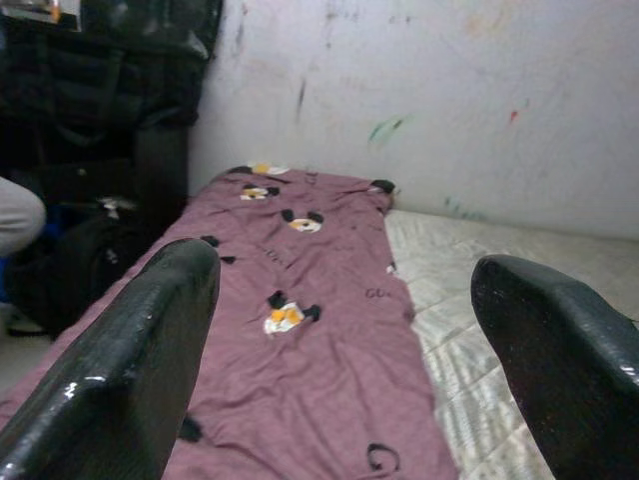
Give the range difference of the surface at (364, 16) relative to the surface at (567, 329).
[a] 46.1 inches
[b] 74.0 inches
a
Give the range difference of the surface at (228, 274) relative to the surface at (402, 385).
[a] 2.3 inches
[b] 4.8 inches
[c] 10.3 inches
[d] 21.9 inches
c
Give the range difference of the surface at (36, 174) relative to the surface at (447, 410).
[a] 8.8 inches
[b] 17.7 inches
b
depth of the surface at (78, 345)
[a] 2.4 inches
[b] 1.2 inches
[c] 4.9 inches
a
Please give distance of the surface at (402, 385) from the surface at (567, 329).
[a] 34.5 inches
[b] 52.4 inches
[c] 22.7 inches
c
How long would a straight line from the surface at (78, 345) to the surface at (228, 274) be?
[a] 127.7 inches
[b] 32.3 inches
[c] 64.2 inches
b
